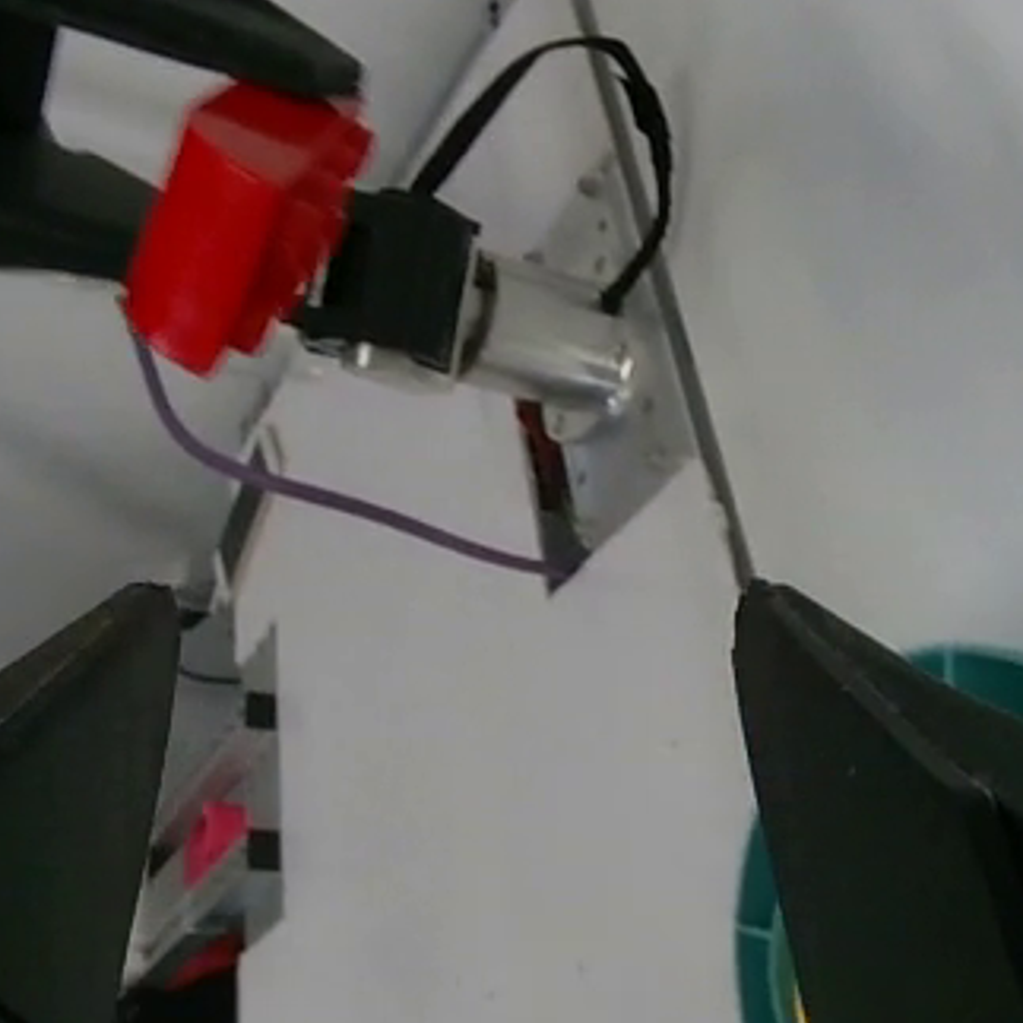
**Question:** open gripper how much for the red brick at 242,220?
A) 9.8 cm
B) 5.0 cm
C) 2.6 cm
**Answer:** C

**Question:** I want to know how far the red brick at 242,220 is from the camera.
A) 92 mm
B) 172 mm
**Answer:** B

